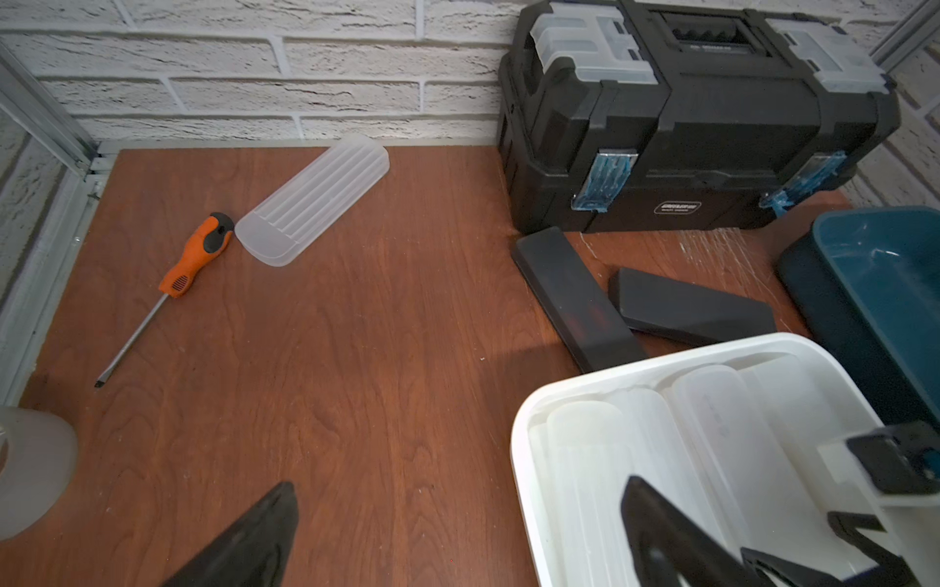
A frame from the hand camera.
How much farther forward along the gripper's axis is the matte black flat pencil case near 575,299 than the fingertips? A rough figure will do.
Approximately 29 centimeters.
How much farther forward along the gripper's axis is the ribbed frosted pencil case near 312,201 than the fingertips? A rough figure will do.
Approximately 37 centimeters.
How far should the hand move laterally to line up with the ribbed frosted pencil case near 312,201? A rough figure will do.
Left 19 centimeters.
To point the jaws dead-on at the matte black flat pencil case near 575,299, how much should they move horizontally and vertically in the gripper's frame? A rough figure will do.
Right 13 centimeters and down 9 centimeters.
